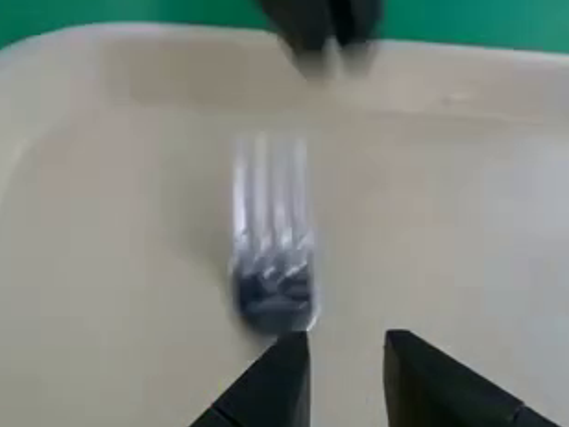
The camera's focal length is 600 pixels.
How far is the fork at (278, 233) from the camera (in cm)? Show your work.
Real size ≈ 2.7 cm
Opposite edges: (233, 236), (312, 232)
Apparent size = √((312 - 233)² + (236 - 232)²) = 79 px
Depth = focal length · real size / apparent size = 600 · 2.7 / 79 = 20.5 cm
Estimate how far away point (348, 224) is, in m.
0.209
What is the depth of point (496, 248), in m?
0.211
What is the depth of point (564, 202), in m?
0.232
